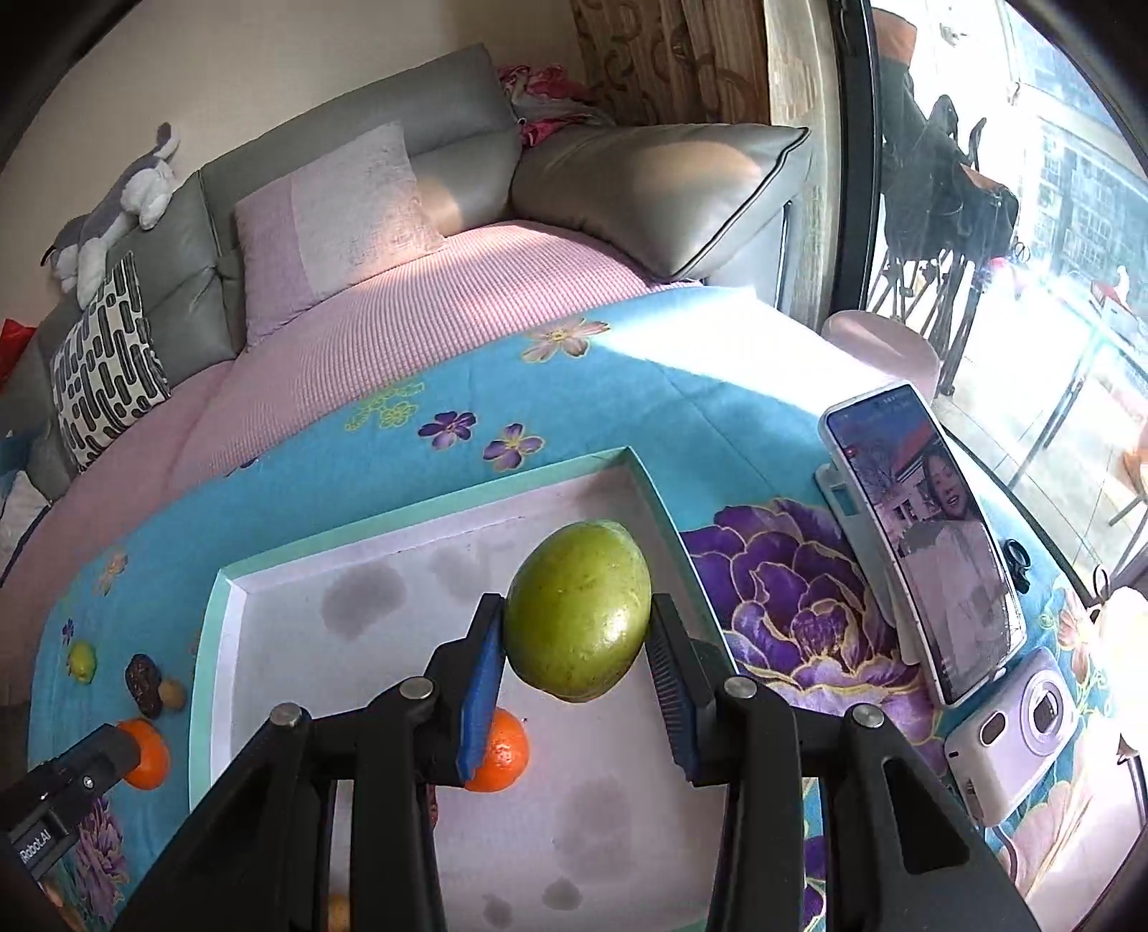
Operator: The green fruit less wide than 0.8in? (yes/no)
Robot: No.
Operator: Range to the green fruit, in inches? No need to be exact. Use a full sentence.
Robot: The photo places the green fruit at a depth of 4in.
